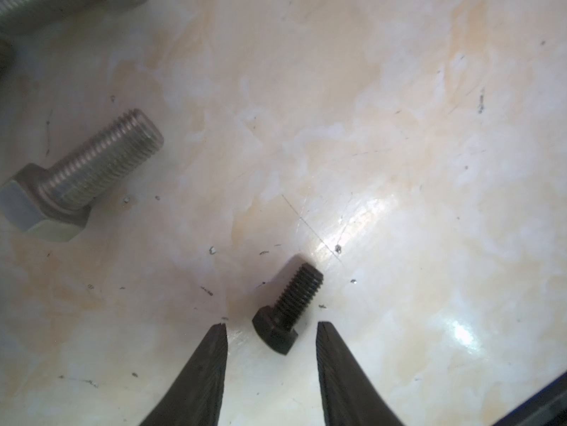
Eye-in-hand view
The distance from the camera to the surface at (296, 307) is 10 cm.
The distance from the camera to the surface at (160, 76) is 9 cm.
The distance from the camera to the surface at (301, 279) is 10 cm.
The distance from the camera to the surface at (337, 365) is 7 cm.
The distance from the camera to the surface at (173, 285) is 10 cm.
The distance from the camera to the surface at (104, 326) is 10 cm.
The segment joining the surface at (337, 365) and the surface at (476, 53) has a length of 12 cm.
